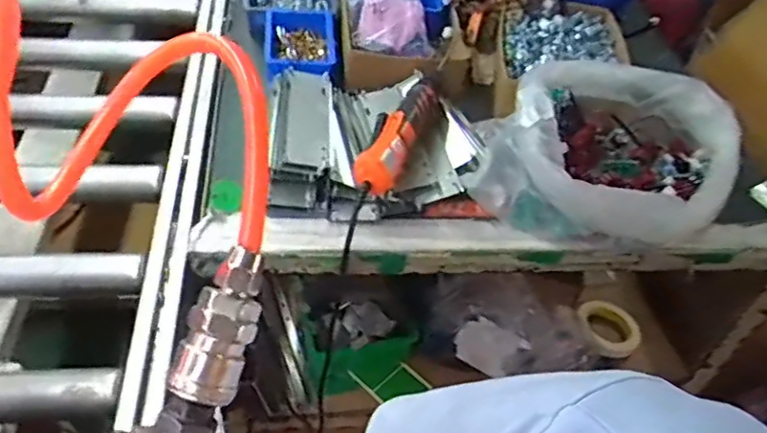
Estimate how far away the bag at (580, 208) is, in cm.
80.9
